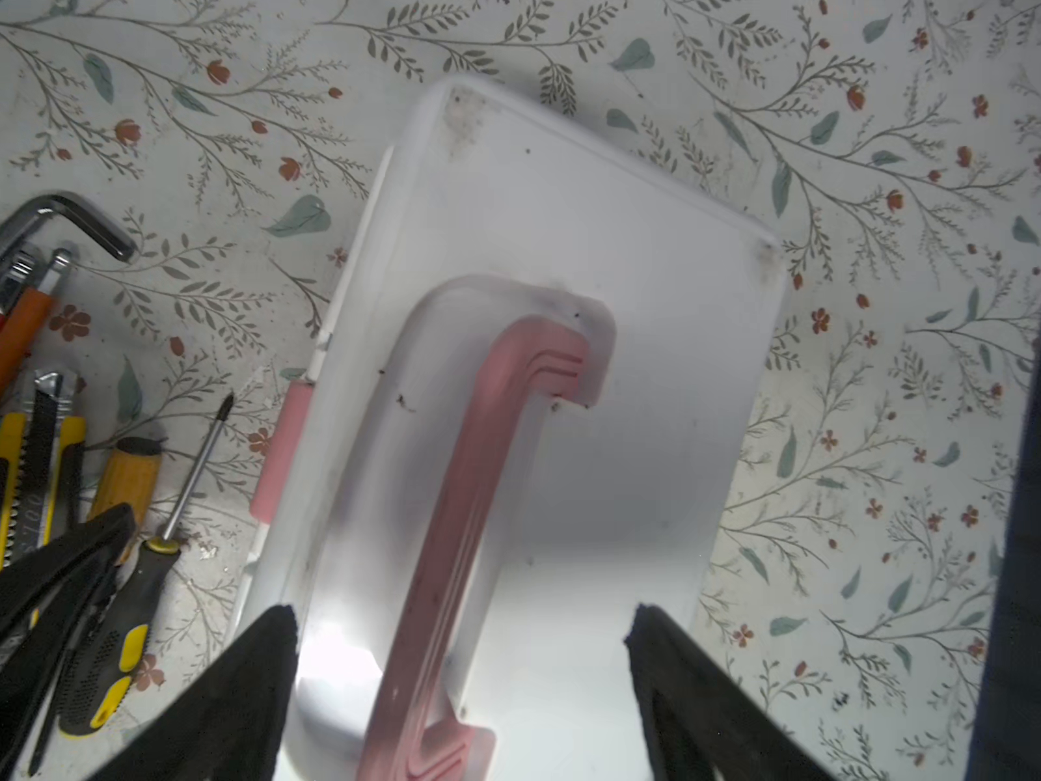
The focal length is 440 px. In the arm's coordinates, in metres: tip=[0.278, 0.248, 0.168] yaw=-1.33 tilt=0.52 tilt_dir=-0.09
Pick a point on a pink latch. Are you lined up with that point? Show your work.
Pink latch: at (535, 362)
Spot straight below the gripper: (412, 482)
Offset right in the picture ≈ 0.023 m
Offset up in the picture ≈ 0.055 m
Picture right, in the arm's axes = (cos(yaw), sin(yaw)) = (cos(-1.33), sin(-1.33)) = (0.238, -0.971)
Picture up, in the arm's axes = (-sin(yaw), cos(yaw)) = (0.971, 0.238)
Move = offset right × picture right + offset up × picture up = 0.023 × (0.238, -0.971) + 0.055 × (0.971, 0.238) = (0.059, -0.009) m
Target = tip + move = (0.278, 0.248) + (0.059, -0.009) = (0.337, 0.239) m
Length of the move = √(0.059² + (-0.009)²) = 0.060 m
Lined up (within 0.02 m)? 0.060 ≥ 0.02, so no
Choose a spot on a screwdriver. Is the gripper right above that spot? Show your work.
Screwdriver: at (105, 660)
Spot straight below the gripper: (412, 482)
Offset right in the picture ≈ -0.141 m
Offset up in the picture ≈ -0.067 m
Picture right, in the arm's axes = (cos(yaw), sin(yaw)) = (cos(-1.33), sin(-1.33)) = (0.238, -0.971)
Picture up, in the arm's axes = (-sin(yaw), cos(yaw)) = (0.971, 0.238)
Move = offset right × picture right + offset up × picture up = -0.141 × (0.238, -0.971) + (-0.067) × (0.971, 0.238) = (-0.099, 0.121) m
Target = tip + move = (0.278, 0.248) + (-0.099, 0.121) = (0.179, 0.369) m
Length of the move = √((-0.099)² + 0.121²) = 0.156 m
Lined up (within 0.02 m)? 0.156 ≥ 0.02, so no
